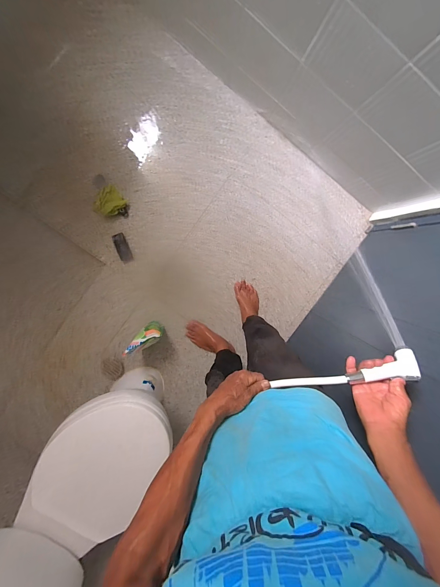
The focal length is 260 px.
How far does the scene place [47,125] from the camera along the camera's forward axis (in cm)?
101.8

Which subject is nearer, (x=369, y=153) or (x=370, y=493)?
(x=370, y=493)

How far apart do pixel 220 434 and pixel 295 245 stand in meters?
0.874

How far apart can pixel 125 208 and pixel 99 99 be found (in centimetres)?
40.2

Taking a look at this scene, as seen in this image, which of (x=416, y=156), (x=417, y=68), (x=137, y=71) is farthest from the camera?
(x=137, y=71)

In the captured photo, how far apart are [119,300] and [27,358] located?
1.570 ft

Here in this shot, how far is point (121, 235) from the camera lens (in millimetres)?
1062

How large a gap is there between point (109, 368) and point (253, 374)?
0.852m

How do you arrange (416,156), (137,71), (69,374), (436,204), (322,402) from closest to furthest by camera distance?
1. (322,402)
2. (416,156)
3. (436,204)
4. (137,71)
5. (69,374)

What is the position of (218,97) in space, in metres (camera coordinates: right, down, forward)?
(-0.005, -0.756, 1.017)

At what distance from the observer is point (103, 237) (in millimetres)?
1060

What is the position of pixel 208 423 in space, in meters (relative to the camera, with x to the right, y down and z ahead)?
(-0.019, 0.218, 0.442)

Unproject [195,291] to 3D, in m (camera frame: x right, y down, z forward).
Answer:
(-0.103, -0.007, 1.119)

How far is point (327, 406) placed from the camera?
18.23 inches

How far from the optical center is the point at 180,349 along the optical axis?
1.175m

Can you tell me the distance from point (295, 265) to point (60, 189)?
100.1cm

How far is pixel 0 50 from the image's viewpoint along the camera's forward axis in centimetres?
96.2

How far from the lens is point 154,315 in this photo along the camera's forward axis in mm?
1136

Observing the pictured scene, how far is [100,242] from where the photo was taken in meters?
1.065

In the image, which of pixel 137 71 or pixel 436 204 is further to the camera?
pixel 137 71

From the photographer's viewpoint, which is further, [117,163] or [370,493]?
[117,163]

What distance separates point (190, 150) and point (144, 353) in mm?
861

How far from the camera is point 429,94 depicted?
1.916 ft
